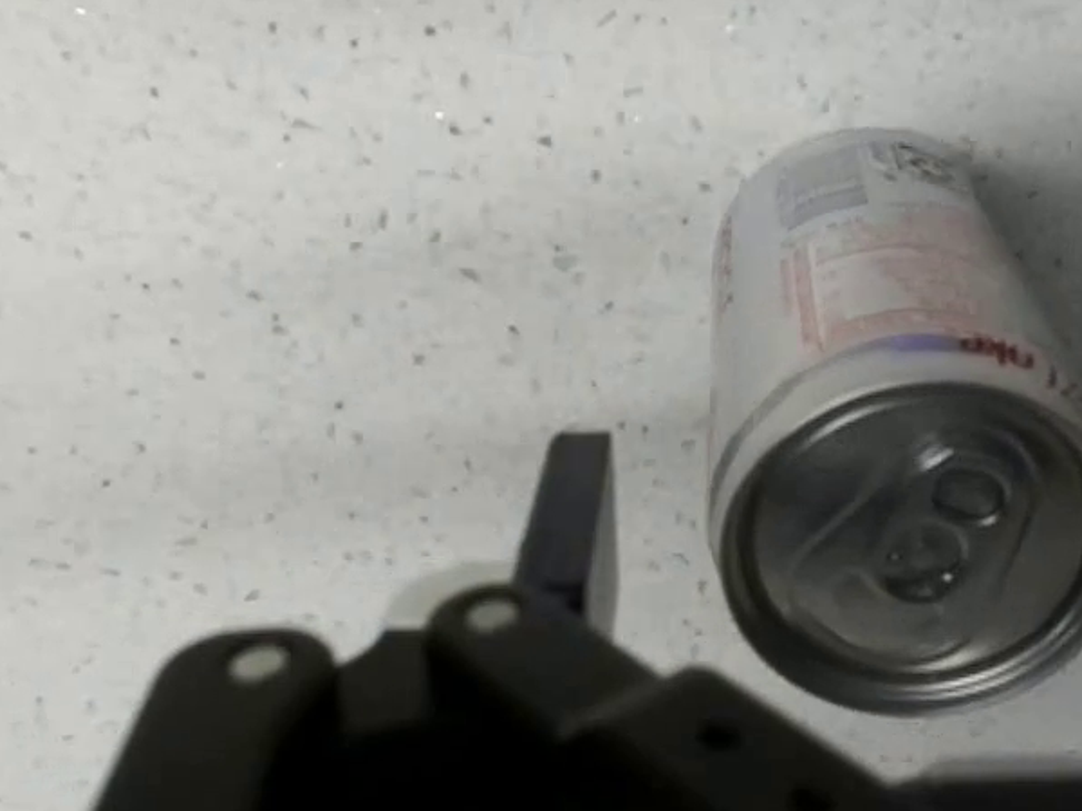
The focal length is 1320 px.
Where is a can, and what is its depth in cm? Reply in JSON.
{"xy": [914, 484], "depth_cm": 17.0}
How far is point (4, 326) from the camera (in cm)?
27.3
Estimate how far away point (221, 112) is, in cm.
25.3
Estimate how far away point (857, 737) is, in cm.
32.0
